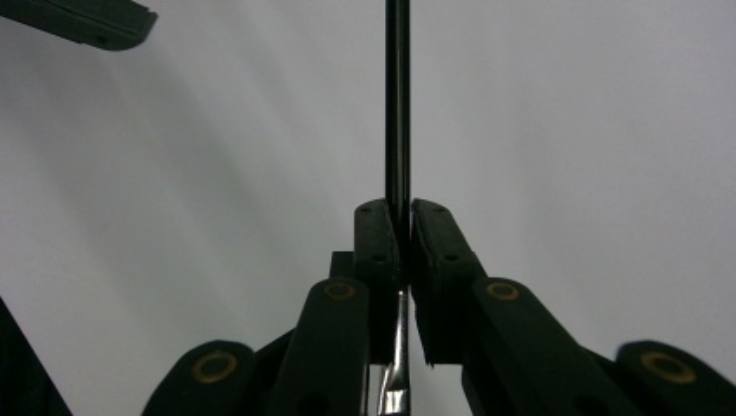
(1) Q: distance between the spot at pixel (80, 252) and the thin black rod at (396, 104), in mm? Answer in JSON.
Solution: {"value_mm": 229}
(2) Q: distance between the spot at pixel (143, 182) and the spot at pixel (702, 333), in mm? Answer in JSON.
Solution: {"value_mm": 366}
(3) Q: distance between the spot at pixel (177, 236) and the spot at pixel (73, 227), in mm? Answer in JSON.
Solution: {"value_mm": 61}
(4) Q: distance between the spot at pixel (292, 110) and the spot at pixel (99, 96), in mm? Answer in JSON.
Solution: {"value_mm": 115}
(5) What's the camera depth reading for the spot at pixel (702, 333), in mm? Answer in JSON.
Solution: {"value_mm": 244}
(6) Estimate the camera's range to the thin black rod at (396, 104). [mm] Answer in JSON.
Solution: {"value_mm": 90}
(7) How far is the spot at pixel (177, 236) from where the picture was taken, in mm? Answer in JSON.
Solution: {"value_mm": 227}
